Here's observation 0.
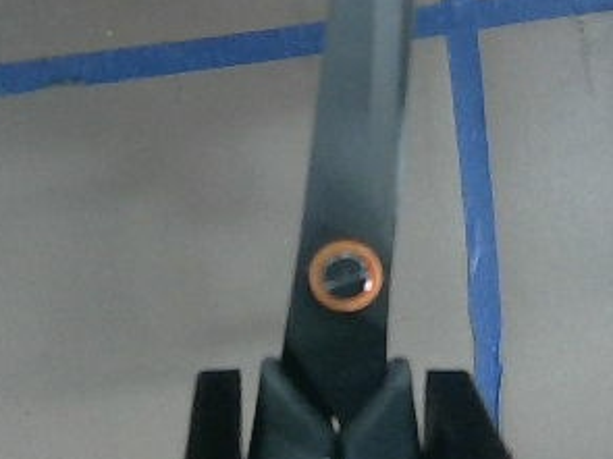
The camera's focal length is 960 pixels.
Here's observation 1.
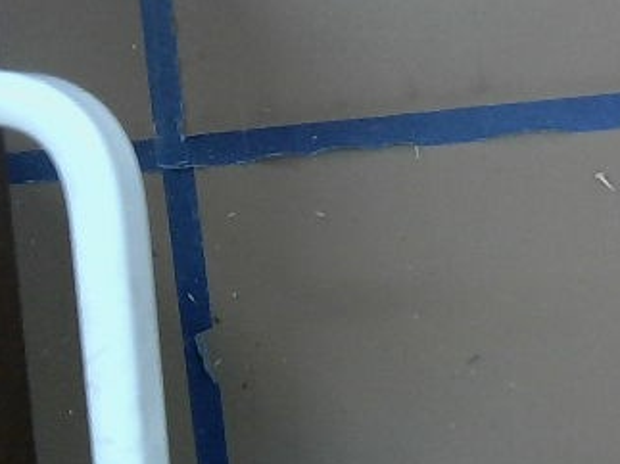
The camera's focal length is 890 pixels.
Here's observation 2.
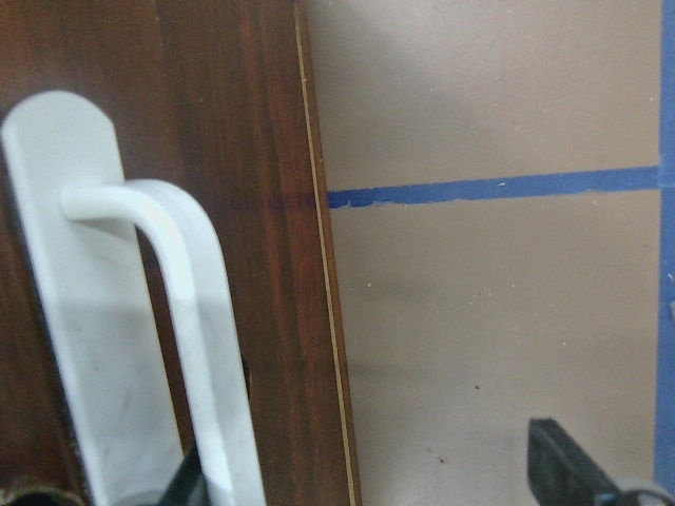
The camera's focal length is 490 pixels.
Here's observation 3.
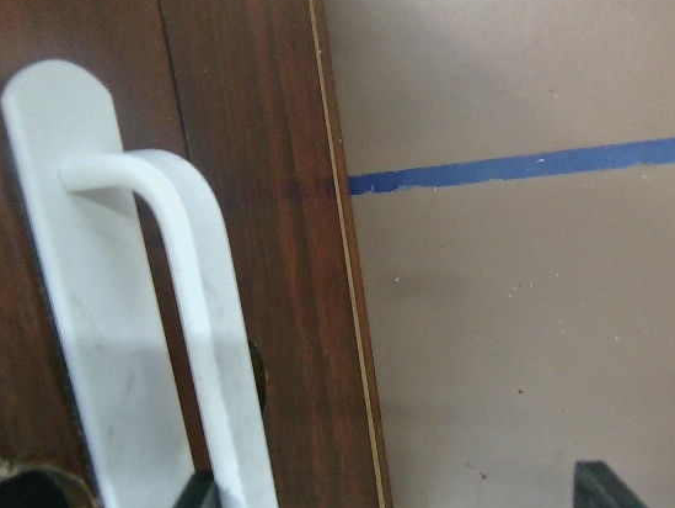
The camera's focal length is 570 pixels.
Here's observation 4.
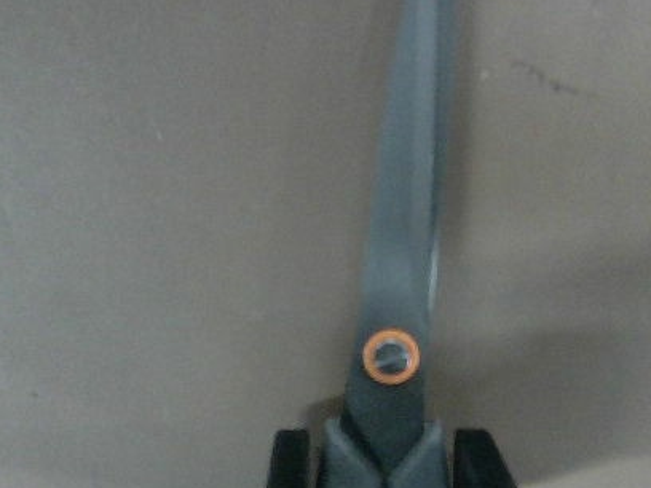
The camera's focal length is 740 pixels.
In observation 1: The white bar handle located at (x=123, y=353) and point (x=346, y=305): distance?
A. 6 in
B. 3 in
A
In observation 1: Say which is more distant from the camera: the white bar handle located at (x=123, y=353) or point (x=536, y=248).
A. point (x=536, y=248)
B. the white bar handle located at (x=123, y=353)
A
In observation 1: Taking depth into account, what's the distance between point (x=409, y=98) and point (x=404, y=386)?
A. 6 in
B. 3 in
B
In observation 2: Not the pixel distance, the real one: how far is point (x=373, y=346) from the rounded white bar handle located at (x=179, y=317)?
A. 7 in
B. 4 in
A
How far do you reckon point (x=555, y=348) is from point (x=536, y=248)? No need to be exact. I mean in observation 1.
1 in
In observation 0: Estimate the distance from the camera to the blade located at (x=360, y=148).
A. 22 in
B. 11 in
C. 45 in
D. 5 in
D
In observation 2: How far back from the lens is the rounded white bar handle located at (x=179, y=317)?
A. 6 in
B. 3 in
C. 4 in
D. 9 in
C
